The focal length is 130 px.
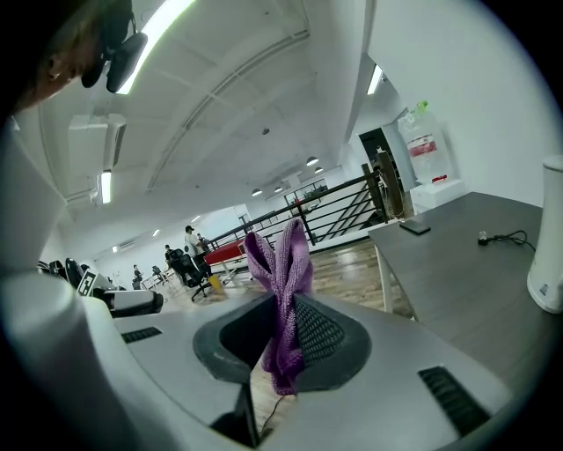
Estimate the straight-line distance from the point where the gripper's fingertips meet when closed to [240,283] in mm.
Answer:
2756

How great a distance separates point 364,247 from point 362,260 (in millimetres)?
337

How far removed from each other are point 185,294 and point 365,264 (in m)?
4.127

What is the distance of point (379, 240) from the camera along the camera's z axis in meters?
0.541

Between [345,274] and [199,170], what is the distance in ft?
16.502

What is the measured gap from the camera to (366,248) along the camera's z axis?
5.910 feet

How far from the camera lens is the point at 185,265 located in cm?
229.0

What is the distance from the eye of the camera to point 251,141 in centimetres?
378.6

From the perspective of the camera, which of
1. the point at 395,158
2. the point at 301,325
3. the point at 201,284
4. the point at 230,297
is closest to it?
the point at 301,325

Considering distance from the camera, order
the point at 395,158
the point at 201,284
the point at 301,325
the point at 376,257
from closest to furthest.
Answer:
the point at 301,325, the point at 376,257, the point at 201,284, the point at 395,158

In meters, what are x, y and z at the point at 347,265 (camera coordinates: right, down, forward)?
(0.849, 0.514, 1.662)

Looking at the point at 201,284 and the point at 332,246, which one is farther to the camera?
the point at 201,284

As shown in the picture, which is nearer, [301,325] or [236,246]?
[301,325]

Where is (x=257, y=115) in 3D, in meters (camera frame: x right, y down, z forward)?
(-0.678, -2.840, 2.770)

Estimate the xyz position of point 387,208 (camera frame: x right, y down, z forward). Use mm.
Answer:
(1819, -337, 1985)

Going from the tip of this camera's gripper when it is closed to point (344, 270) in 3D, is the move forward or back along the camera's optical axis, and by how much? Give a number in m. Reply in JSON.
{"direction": "forward", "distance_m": 1.481}

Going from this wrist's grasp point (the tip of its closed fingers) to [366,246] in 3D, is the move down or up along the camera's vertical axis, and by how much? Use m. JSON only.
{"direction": "down", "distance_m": 0.238}

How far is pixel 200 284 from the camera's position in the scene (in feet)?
8.612

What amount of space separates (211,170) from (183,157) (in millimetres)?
1339

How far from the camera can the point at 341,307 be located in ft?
0.231

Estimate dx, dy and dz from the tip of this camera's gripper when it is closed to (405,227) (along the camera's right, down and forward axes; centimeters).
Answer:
(59.3, -5.2, 40.7)

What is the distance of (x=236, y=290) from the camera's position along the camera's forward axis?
2.265 m

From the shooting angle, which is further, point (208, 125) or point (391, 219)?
point (208, 125)

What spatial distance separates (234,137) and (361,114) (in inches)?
148.57

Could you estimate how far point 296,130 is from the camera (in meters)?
3.940

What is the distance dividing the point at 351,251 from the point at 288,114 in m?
3.855

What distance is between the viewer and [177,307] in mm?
2270
